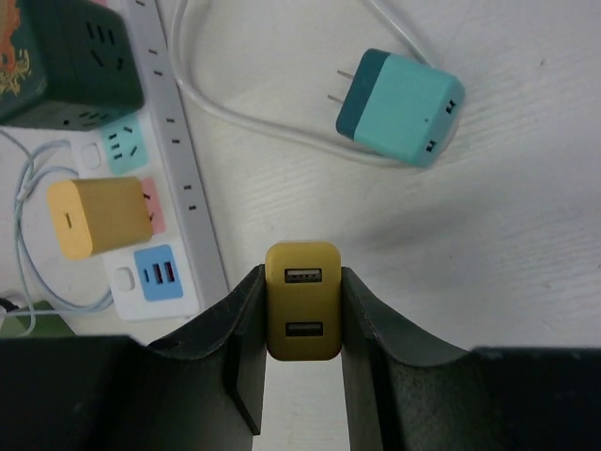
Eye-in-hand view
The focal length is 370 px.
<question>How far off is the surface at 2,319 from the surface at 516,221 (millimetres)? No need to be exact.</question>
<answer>about 439 mm</answer>
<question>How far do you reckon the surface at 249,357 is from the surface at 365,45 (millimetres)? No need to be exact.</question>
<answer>about 161 mm</answer>
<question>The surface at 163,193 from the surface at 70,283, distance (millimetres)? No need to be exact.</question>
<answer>about 174 mm</answer>
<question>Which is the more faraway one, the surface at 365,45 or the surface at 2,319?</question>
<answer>the surface at 2,319</answer>
